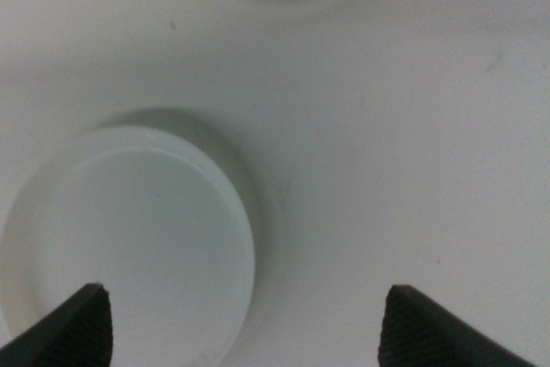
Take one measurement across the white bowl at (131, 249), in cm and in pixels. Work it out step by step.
Actual size ≈ 17.8 cm
Opposite edges: (16, 198), (248, 306)
Apparent size = √((248 - 16)² + (306 - 198)²) = 256 px
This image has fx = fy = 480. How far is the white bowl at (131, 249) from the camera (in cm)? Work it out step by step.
Depth = focal length · actual size / apparent size = 480 · 17.8 / 256 = 33.4 cm
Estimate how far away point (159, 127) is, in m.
0.333
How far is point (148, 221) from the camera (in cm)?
32.3
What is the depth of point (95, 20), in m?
0.353
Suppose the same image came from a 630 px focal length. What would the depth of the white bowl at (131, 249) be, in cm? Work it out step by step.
Depth = focal length · actual size / apparent size = 630 · 17.8 / 256 = 43.8 cm
